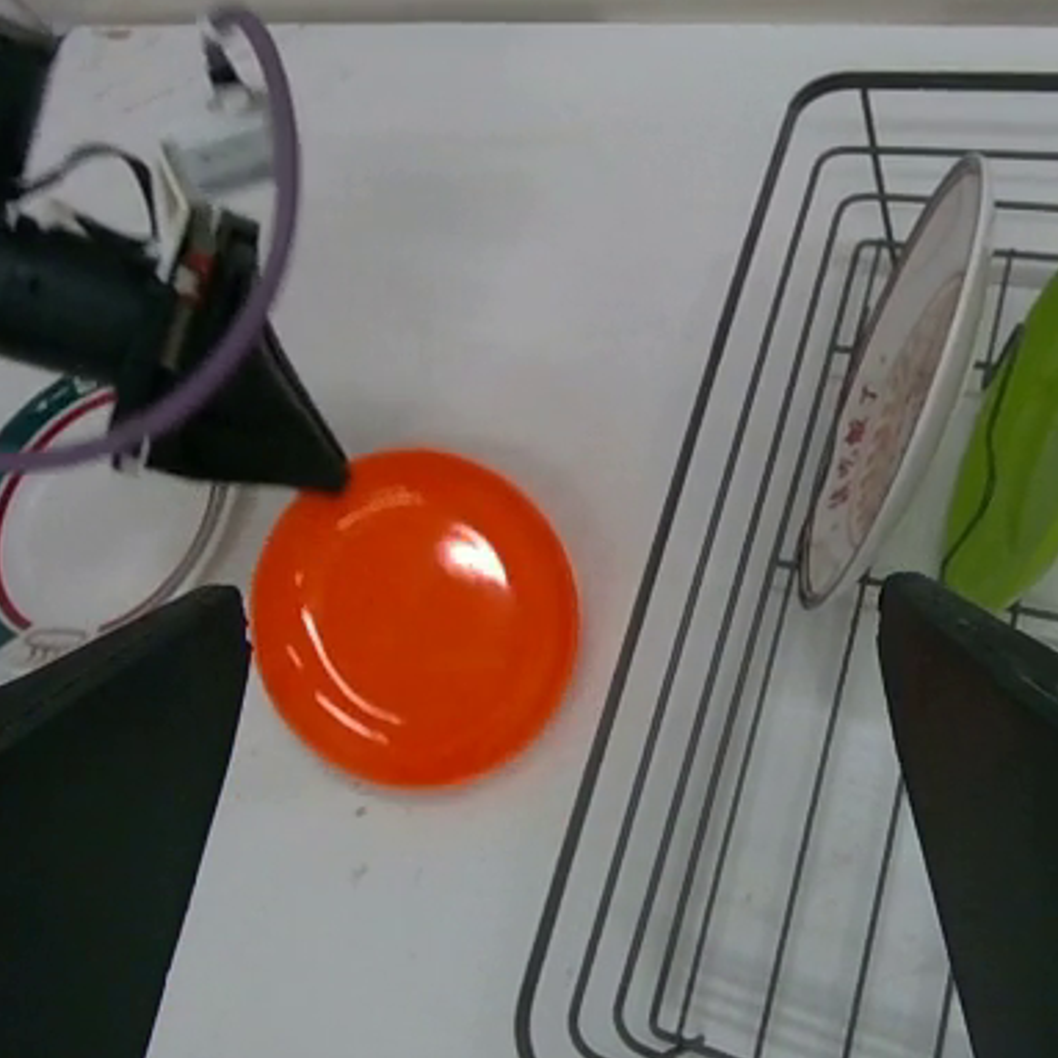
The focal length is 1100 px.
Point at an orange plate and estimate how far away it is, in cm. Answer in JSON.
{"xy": [412, 598], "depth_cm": 49.3}
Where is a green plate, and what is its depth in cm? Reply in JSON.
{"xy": [1056, 404], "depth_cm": 38.0}
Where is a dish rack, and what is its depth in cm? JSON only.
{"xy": [738, 957], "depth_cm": 42.9}
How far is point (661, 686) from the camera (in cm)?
48.6
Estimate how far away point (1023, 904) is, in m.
0.10
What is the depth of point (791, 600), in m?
0.49
